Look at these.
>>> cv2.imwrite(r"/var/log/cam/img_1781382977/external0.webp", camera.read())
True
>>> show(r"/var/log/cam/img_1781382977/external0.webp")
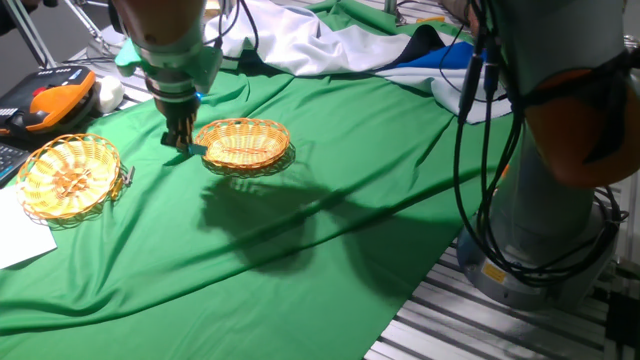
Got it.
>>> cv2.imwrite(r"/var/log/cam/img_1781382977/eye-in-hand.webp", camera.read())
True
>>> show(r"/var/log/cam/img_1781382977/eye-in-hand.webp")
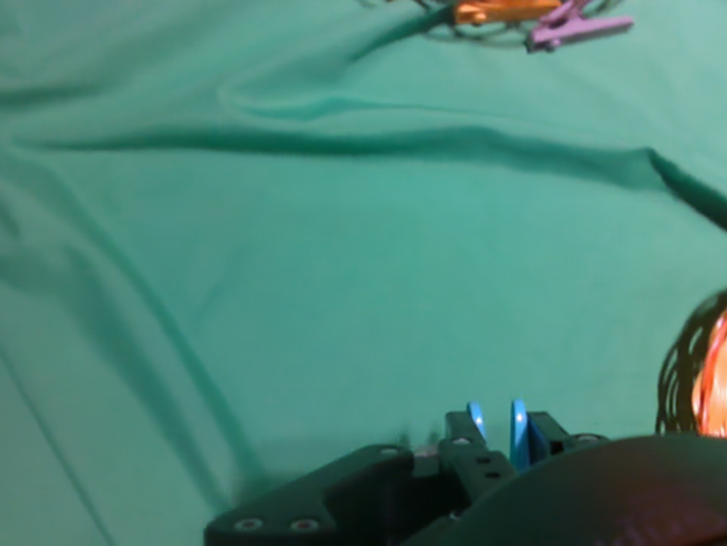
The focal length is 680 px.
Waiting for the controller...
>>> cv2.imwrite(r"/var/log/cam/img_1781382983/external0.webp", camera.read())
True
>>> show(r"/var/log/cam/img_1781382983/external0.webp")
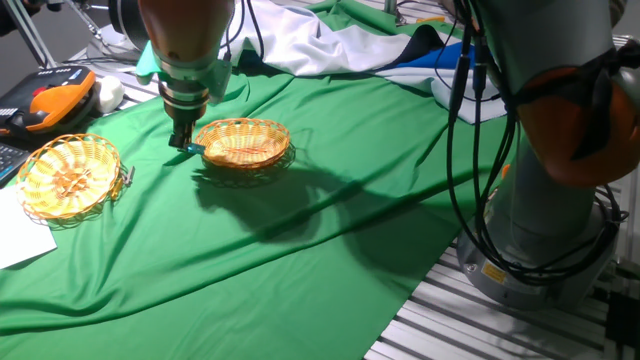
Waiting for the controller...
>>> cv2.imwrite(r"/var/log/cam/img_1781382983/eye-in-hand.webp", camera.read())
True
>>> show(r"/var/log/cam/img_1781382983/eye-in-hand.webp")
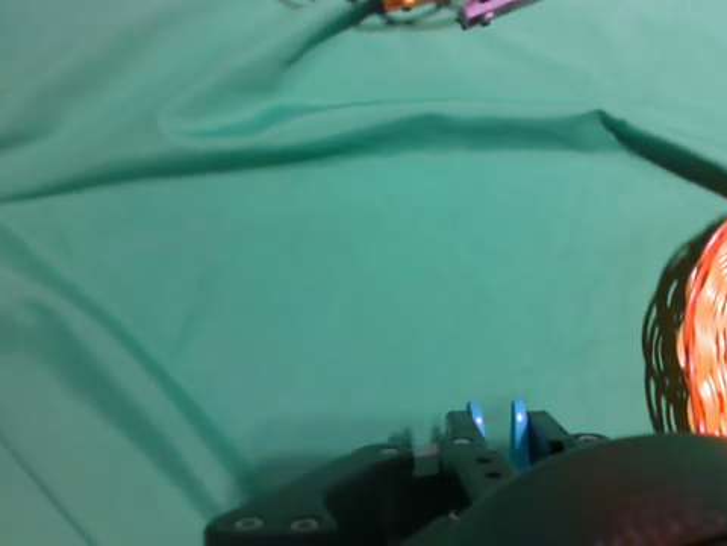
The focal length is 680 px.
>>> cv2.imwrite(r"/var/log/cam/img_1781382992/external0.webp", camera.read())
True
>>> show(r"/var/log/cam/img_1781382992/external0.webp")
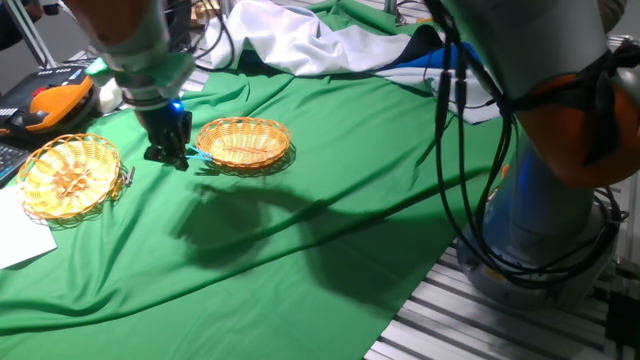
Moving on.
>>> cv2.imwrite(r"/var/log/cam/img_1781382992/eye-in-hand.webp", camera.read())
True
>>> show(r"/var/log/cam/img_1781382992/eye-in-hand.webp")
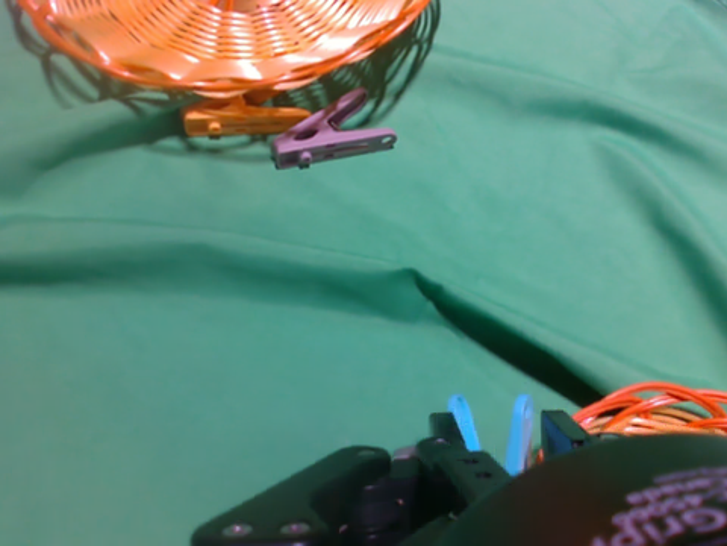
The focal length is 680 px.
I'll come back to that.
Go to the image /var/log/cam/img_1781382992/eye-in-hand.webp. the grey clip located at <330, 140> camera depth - 30.7 centimeters.
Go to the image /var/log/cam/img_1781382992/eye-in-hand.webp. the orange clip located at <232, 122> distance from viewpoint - 30.6 centimeters.
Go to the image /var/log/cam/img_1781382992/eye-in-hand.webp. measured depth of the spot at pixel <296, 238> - 29.5 centimeters.
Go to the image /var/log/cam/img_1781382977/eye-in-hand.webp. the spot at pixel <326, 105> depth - 34.7 centimeters.
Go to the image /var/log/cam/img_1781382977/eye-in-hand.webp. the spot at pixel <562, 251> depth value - 34.7 centimeters.
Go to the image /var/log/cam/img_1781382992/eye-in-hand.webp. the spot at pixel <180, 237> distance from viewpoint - 26.8 centimeters.
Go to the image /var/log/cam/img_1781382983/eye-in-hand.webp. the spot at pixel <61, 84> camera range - 34.5 centimeters.
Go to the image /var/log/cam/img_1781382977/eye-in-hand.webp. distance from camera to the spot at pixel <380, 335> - 34.0 centimeters.
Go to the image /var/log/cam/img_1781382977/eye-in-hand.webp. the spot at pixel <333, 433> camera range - 33.3 centimeters.
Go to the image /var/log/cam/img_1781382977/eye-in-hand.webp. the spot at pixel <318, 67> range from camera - 34.7 centimeters.
